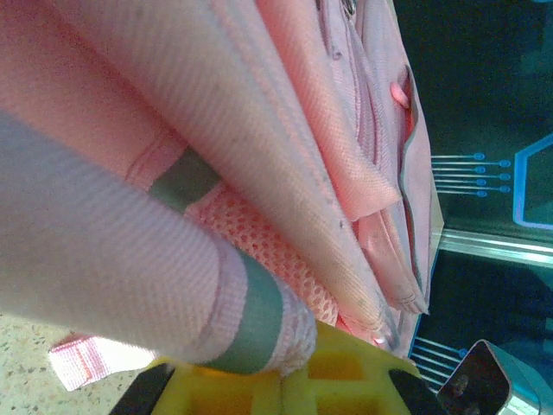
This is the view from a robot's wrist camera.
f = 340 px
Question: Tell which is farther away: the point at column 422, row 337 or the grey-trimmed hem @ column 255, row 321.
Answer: The point at column 422, row 337.

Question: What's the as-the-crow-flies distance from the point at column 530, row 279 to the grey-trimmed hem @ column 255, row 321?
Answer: 86.2 cm.

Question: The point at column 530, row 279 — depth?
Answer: 70.9 cm.

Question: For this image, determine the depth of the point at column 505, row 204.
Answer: 67.1 cm.

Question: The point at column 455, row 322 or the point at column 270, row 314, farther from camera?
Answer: The point at column 455, row 322.

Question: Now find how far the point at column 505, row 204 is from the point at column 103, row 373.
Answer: 74.6 cm.

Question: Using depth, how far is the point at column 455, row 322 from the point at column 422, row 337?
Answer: 7.9 cm.

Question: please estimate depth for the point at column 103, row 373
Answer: 18.8 cm.

